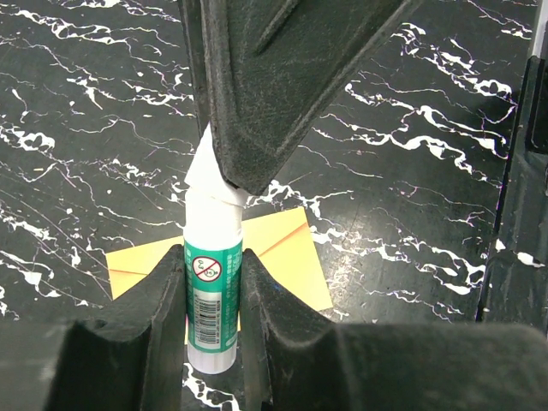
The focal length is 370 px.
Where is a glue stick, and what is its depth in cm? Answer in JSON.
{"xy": [214, 200], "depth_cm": 10.7}
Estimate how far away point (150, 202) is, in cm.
41.5
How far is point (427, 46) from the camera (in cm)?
46.7
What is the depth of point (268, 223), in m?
0.404
